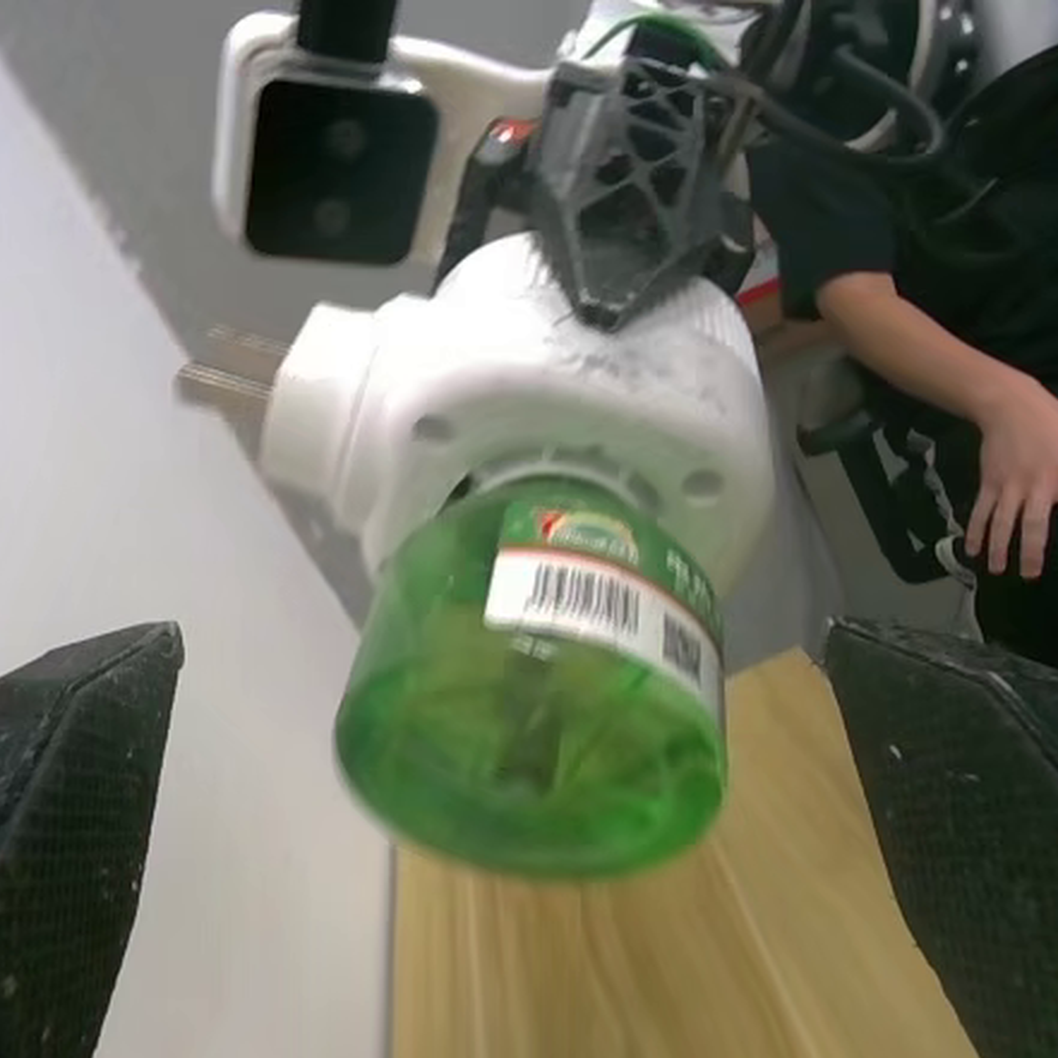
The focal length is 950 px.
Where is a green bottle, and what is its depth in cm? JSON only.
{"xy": [478, 768], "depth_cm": 11.1}
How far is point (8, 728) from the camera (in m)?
0.072
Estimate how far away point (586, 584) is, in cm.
10.3
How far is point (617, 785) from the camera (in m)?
0.108
